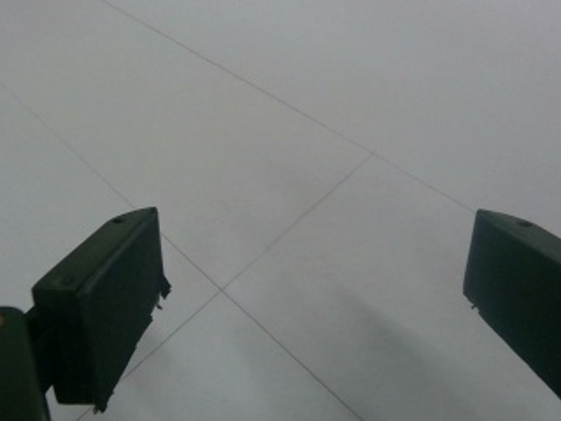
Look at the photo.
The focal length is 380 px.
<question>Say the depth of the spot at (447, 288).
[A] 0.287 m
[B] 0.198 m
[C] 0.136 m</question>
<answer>C</answer>
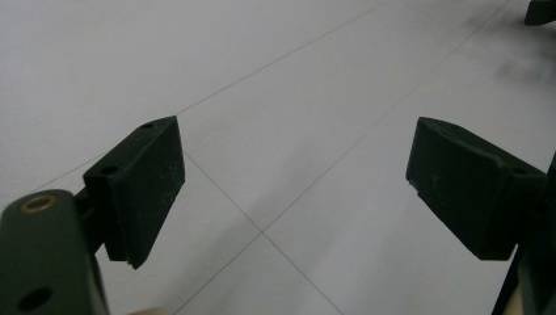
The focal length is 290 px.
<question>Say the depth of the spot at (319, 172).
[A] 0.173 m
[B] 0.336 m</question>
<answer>A</answer>
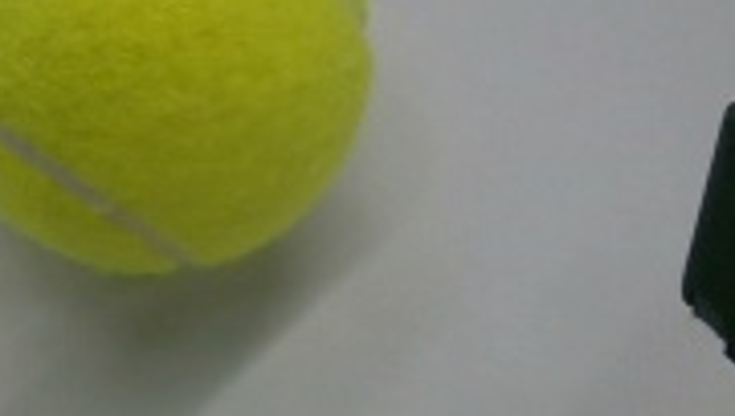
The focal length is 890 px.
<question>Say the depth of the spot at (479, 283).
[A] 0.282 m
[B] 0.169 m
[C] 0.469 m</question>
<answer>B</answer>
